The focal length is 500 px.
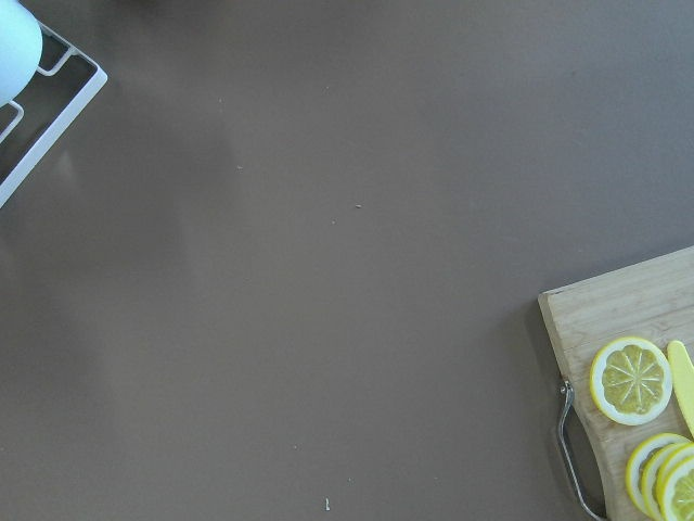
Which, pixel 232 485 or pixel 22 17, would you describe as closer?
pixel 22 17

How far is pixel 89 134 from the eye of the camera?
358 millimetres

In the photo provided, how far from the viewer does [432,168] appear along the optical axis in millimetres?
370

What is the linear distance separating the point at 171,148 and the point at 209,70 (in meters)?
0.064

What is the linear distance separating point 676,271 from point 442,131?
19.3 cm

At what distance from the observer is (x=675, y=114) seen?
1.271ft

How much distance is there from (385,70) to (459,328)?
198mm

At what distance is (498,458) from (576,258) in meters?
0.153

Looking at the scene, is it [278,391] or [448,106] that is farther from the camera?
[448,106]

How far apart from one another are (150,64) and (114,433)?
0.260 m

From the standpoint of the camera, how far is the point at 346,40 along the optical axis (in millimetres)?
377

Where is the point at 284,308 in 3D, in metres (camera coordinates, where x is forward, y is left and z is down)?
(0.352, 0.044, 0.032)

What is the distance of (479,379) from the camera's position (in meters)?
0.355

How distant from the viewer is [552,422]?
1.163ft

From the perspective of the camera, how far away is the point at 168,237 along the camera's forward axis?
0.353 metres

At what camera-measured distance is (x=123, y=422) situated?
337mm

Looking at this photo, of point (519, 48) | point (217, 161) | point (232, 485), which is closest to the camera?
point (232, 485)

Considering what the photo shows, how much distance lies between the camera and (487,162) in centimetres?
37.3

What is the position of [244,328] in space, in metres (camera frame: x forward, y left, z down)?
(0.349, 0.071, 0.045)

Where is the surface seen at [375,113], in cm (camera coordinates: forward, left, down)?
(37.2, -2.1, -11.1)

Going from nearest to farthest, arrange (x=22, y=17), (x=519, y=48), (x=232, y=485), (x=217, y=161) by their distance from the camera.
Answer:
(x=22, y=17)
(x=232, y=485)
(x=217, y=161)
(x=519, y=48)

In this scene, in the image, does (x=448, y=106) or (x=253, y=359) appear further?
(x=448, y=106)

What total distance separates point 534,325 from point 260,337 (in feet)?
0.637
